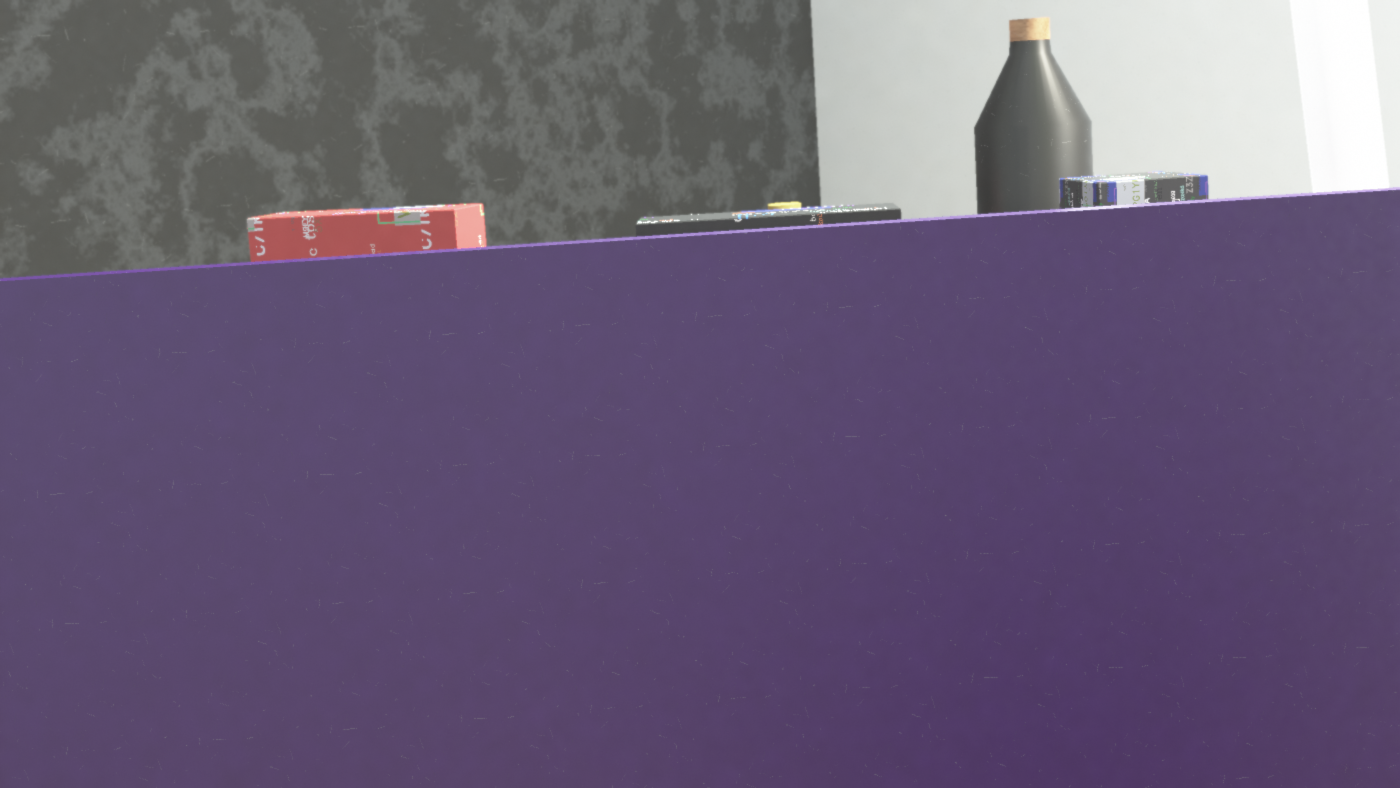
**Question:** Depth of pixel 967,161 from the viewer? (in metres) Number only.
**Answer:** 5.12

**Question:** Is pixel 880,65 or is pixel 1037,77 the farther one from the camera?
**Answer:** pixel 880,65

**Question:** does pixel 273,239 sit closer to the lens than pixel 1301,180 does
(Y/N)
**Answer:** Y

**Question:** Let me know the depth of pixel 638,501. (in metres) Number only.
**Answer:** 1.07

